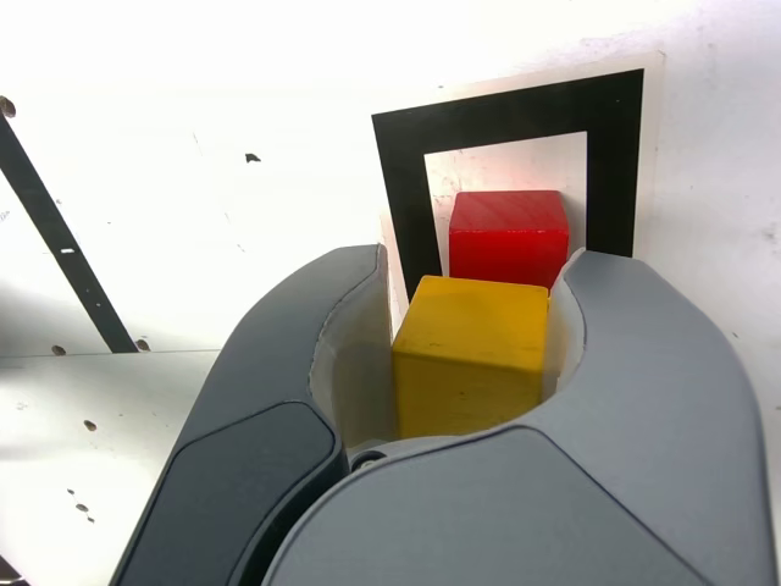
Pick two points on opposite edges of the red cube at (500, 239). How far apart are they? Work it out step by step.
True size ≈ 4.0 cm
Endpoints: (448, 239), (569, 239)
Size in the image = 569 − 448 = 121 px
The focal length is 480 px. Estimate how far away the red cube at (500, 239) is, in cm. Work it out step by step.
Depth = focal length × true size / size in the image = 480 × 4.0 / 121 = 15.9 cm
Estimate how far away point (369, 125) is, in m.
0.19
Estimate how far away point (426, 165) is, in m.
0.19
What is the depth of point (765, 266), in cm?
18.8
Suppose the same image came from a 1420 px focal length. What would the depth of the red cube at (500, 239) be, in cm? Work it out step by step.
Depth = focal length × true size / size in the image = 1420 × 4.0 / 121 = 46.9 cm
